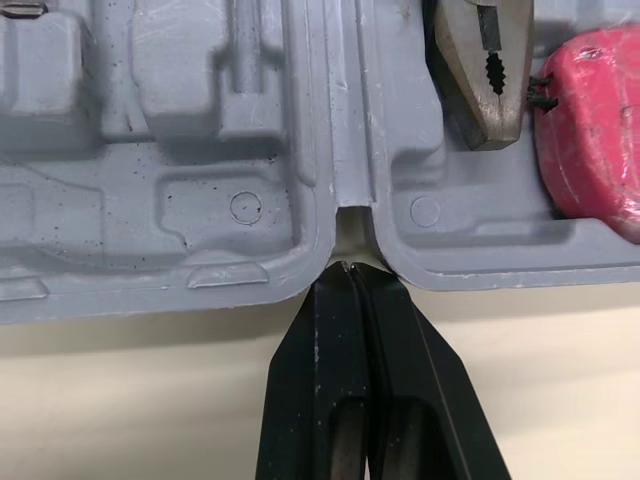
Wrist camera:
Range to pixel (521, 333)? 10.9 cm
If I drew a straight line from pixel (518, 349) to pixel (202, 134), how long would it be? 10.0 cm
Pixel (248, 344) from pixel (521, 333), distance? 7.5 cm
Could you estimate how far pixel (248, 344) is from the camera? 10.2 cm
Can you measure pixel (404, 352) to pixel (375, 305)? 1.2 cm
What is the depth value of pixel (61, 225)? 9.4 cm
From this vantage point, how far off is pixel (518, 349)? 10.8 cm
